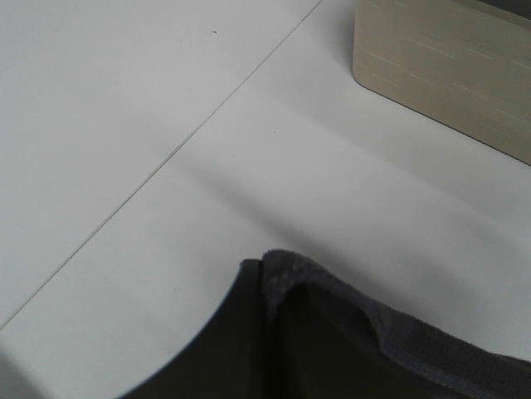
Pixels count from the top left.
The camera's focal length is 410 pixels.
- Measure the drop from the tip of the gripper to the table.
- The drop is 333 mm.
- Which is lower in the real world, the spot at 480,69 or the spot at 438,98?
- The spot at 438,98 is lower.
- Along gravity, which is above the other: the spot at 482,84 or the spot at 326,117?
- It's the spot at 482,84.
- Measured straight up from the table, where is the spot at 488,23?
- Its height is 164 mm.
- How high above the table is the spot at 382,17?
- Its height is 123 mm.
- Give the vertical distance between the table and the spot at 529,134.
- Its height is 52 mm.
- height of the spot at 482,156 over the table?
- It's 0 mm up.
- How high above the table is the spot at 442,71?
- Its height is 86 mm.
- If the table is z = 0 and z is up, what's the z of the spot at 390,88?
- It's 24 mm up.
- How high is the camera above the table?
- It's 456 mm up.
